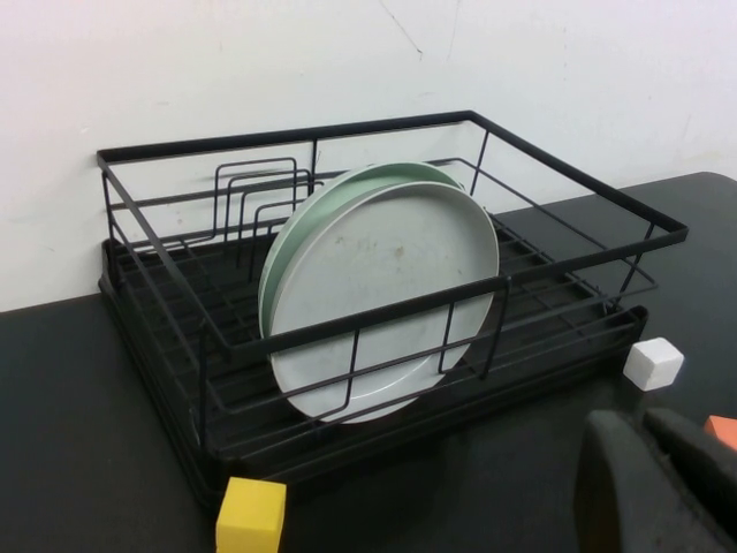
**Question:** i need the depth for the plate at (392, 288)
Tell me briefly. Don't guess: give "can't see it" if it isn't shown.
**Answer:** Close to 509mm.

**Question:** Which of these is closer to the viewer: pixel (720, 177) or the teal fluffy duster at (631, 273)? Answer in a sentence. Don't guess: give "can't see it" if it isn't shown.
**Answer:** can't see it

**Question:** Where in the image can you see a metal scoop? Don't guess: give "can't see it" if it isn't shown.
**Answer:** can't see it

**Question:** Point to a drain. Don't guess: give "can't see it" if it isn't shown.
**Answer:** can't see it

